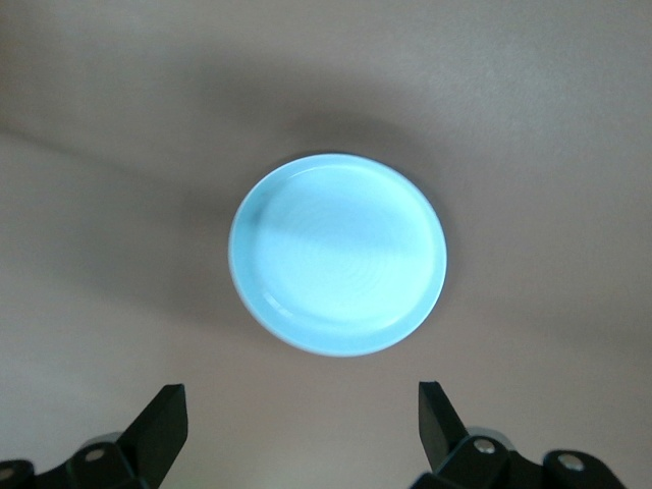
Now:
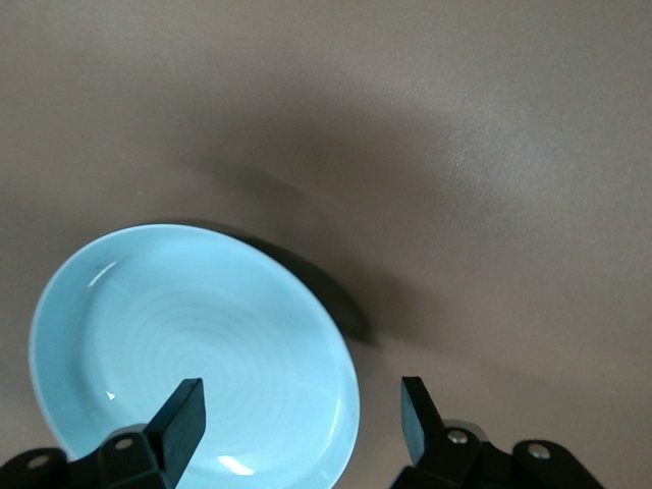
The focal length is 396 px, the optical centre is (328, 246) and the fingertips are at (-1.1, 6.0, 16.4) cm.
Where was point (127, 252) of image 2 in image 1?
[285, 180]
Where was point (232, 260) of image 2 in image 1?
[356, 175]
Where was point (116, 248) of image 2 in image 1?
[278, 178]
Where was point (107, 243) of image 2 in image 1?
[273, 176]
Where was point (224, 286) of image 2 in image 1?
[351, 194]
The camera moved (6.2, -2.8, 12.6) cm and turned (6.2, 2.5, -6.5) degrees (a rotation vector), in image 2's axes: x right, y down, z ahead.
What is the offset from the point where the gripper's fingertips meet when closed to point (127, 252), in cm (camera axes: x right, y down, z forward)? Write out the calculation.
Same point in image 1: (285, 180)
Lens distortion: small
Without the rotation = (285, 180) rotated by (-6.2, -2.5, 6.5) degrees = (273, 218)
Parallax in x = 273 − 127 = 146 px
Pixels from centre = 273 − 328 = -55 px
Depth = (focal length × move right − pixels from centre × move ahead) ÷ parallax = (396 × 6.2 − (-55) × 12.6) ÷ 146 = (2455.2 − (-693)) ÷ 146 = 3148.2 ÷ 146 = 21.6 cm
Right of the camera = (x − centre x) × depth ÷ focal length = (127 − 328) × 21.6 ÷ 396 = -11.0 cm
Down from the camera = (y − centre y) × depth ÷ focal length = (252 − 246) × 21.6 ÷ 396 = 0.3 cm
Offset = (right, down, depth) − fingertips = (-11.0, 0.3, 21.6) − (-1.1, 6.0, 16.4) = (-9.9, -5.7, 5.2) cm
Between the fingers? no
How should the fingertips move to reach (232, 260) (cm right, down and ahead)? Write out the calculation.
Same point in image 1: (356, 175)
Lens distortion: small
Without the rotation = (356, 175) rotated by (-6.2, -2.5, 6.5) degrees = (344, 221)
Parallax in x = 344 − 232 = 112 px
Pixels from centre = 344 − 328 = 16 px
Depth = (focal length × move right − pixels from centre × move ahead) ÷ parallax = (396 × 6.2 − 16 × 12.6) ÷ 112 = (2455.2 − 201.6) ÷ 112 = 2253.6 ÷ 112 = 20.1 cm
Right of the camera = (x − centre x) × depth ÷ focal length = (232 − 328) × 20.1 ÷ 396 = -4.9 cm
Down from the camera = (y − centre y) × depth ÷ focal length = (260 − 246) × 20.1 ÷ 396 = 0.7 cm
Offset = (right, down, depth) − fingertips = (-4.9, 0.7, 20.1) − (-1.1, 6.0, 16.4) = (-3.8, -5.3, 3.7) cm
Between the fingers? no
